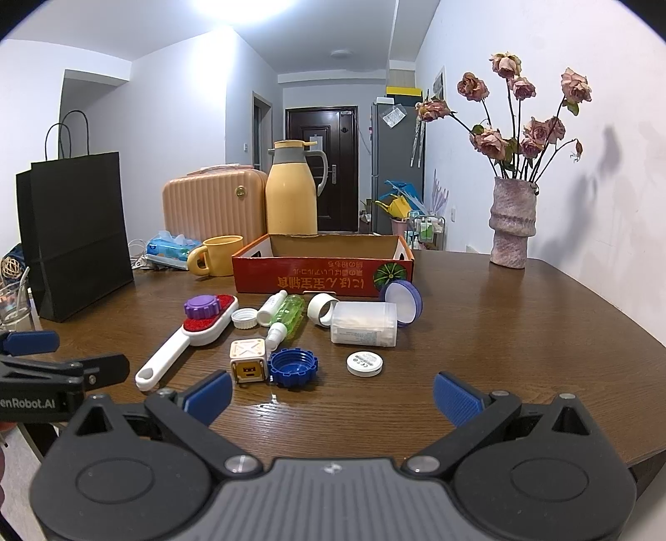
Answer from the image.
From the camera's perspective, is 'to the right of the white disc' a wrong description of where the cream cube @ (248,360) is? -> yes
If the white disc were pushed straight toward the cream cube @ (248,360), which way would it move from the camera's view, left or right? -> left
